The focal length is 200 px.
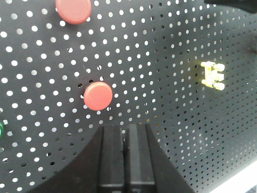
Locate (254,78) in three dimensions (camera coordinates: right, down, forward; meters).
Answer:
(0.286, -0.020, 0.437)

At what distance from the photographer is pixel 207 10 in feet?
1.08

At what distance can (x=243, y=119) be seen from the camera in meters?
0.46

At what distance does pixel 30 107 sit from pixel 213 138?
0.36 m

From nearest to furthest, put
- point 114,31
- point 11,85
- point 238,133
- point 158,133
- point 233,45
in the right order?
point 11,85 < point 114,31 < point 158,133 < point 233,45 < point 238,133

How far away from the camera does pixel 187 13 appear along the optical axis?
310 millimetres

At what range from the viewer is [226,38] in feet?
1.20

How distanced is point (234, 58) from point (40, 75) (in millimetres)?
352

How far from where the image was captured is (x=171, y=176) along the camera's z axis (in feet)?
0.24

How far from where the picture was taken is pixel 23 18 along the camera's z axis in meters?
0.21

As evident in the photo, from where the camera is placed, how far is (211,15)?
33.7cm

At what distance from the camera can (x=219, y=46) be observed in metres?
0.36

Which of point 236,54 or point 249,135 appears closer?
point 236,54

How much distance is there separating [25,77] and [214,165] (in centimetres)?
43.1

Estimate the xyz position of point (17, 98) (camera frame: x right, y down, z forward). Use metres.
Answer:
(-0.122, 0.013, 0.229)

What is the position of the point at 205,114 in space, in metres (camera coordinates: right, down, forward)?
(0.160, 0.052, 0.391)

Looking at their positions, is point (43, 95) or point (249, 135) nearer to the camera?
point (43, 95)

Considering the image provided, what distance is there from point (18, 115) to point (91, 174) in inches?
7.79

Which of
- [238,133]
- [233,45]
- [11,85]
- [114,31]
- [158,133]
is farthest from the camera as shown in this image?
[238,133]

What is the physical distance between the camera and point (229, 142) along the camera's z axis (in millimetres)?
456

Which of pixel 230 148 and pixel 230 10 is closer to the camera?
pixel 230 10

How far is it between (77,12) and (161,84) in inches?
6.74

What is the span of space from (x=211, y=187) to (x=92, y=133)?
0.35m
